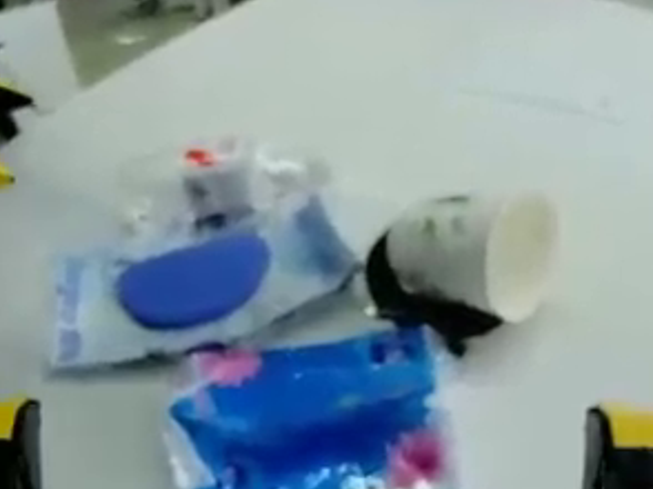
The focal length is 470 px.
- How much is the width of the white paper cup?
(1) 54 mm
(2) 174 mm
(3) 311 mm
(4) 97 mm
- 1
